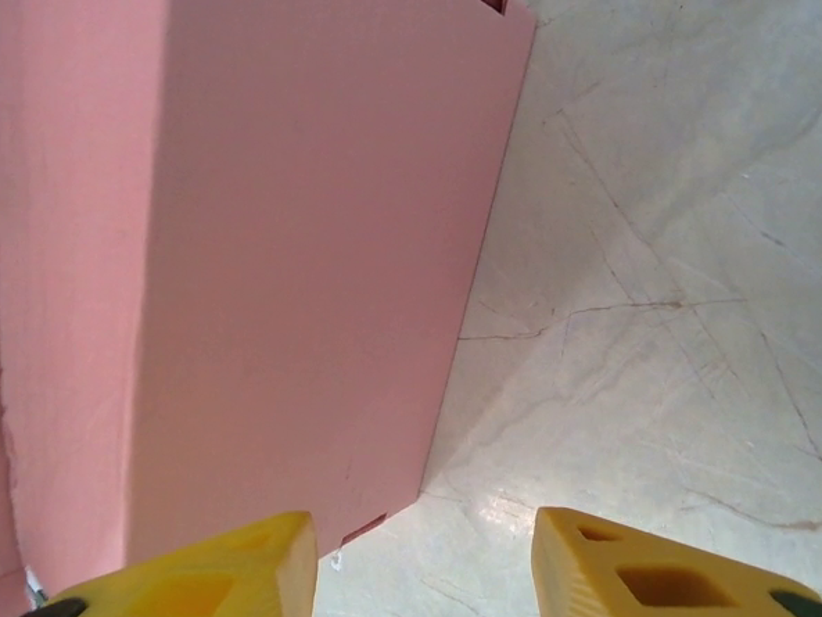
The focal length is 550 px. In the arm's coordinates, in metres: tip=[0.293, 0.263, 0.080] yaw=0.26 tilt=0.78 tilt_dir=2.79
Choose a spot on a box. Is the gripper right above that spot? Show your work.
Box: pixel (254, 250)
Spot straight below the gripper: (581, 455)
Gap right in the image ≈ -0.025 m
Gap up in the image ≈ 0.050 m
Image right, in the arm's axes = (cos(yaw), sin(yaw)) = (cos(0.26), sin(0.26)) = (0.966, 0.257)
Image up, in the arm's axes = (-sin(yaw), cos(yaw)) = (-0.257, 0.966)
Move = gap right × image right + gap up × image up = -0.025 × (0.966, 0.257) + 0.050 × (-0.257, 0.966) = (-0.037, 0.042) m
New position = tip + move = (0.293, 0.263) + (-0.037, 0.042) = (0.256, 0.305) m
Length of the move = √((-0.037)² + 0.042²) = 0.056 m
Lined up (within 0.02 m)? 0.056 ≥ 0.02, so no
